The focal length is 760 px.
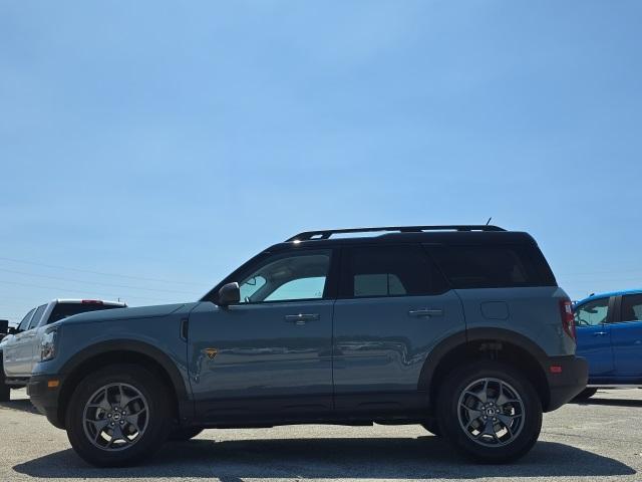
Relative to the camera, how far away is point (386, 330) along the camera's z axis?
21.1ft

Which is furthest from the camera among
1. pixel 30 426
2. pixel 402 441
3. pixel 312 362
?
pixel 30 426

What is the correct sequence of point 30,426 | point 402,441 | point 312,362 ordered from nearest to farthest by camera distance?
point 312,362 < point 402,441 < point 30,426

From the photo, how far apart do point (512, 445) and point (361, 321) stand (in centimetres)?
160

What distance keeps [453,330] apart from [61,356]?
3.38m

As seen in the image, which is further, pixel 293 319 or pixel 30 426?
pixel 30 426

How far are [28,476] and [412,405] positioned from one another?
10.2 feet

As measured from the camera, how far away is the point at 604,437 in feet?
25.8

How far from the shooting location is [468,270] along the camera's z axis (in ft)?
22.2

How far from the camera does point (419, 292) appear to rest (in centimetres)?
665

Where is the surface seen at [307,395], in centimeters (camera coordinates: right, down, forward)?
(-11, 130, 639)

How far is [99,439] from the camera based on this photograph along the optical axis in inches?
252

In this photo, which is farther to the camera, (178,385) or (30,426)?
(30,426)

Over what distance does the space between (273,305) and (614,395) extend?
36.8 feet

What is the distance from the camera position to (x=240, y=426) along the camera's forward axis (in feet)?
21.2

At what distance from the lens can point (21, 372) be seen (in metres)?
12.9

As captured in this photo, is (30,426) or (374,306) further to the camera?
(30,426)

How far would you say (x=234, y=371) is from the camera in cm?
642

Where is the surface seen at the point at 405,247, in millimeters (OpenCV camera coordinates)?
(764, 59, 6840)

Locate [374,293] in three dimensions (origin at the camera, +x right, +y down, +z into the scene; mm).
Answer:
(472, 463, 6676)

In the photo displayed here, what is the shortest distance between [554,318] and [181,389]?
3.23 meters

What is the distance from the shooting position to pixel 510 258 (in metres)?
6.79

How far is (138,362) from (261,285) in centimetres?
127
